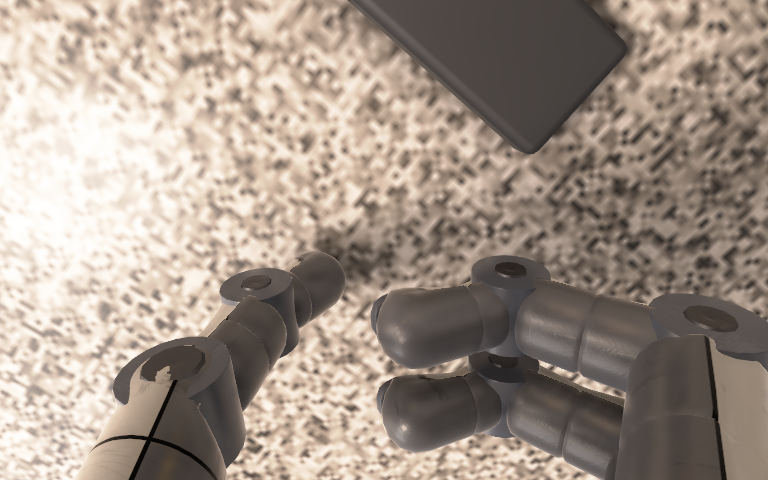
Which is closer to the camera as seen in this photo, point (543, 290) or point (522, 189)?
point (543, 290)

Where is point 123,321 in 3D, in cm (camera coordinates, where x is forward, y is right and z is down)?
(14.7, -9.0, 2.8)

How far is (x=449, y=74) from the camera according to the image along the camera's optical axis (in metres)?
0.109

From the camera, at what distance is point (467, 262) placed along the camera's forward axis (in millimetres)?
141

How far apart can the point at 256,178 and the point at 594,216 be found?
0.107 metres

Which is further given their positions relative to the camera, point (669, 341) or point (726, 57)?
point (726, 57)

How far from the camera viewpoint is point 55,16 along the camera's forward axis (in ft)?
0.381

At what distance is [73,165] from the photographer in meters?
0.130

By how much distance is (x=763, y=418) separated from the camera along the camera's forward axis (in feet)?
0.177

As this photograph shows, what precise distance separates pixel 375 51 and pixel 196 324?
10.7 centimetres

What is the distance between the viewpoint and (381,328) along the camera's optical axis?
0.269ft

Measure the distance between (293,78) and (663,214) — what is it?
0.399 feet

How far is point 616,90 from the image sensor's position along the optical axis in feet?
0.404

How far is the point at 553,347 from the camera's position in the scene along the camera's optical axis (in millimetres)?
79

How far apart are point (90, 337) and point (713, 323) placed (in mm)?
177

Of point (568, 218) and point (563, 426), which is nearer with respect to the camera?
point (563, 426)

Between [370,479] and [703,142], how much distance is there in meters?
0.167

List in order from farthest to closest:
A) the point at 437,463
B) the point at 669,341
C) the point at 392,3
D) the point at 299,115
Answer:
the point at 437,463 > the point at 299,115 > the point at 392,3 > the point at 669,341

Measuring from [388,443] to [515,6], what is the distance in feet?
0.499

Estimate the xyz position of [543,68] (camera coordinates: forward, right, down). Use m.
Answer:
(0.108, 0.040, -0.043)

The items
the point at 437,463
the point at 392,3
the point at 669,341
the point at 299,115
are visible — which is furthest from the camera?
the point at 437,463

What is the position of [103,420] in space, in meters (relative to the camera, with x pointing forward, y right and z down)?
(0.161, -0.106, 0.068)

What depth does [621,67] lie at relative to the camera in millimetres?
121
